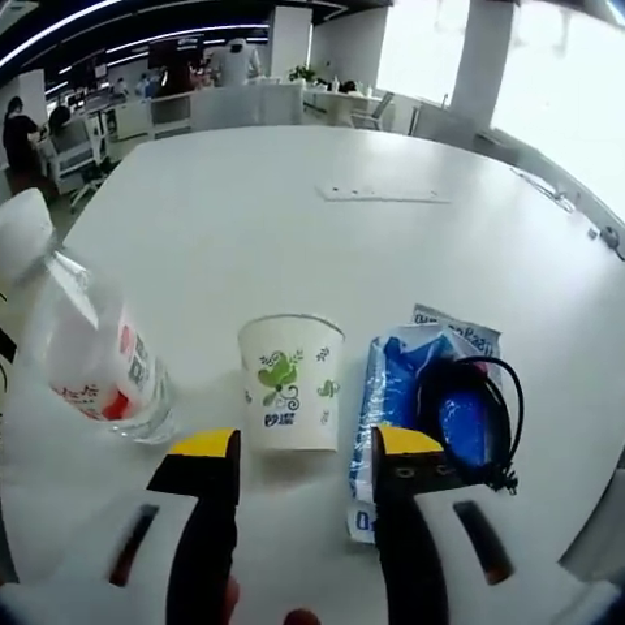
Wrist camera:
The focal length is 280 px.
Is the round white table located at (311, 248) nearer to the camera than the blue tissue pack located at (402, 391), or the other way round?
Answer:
blue tissue pack
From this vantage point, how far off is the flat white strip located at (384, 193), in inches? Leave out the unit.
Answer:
18.1
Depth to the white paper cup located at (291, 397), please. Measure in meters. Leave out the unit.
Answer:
0.143
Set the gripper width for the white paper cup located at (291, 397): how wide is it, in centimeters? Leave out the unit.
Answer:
5.8
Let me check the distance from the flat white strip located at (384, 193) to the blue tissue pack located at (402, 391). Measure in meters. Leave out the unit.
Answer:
0.397
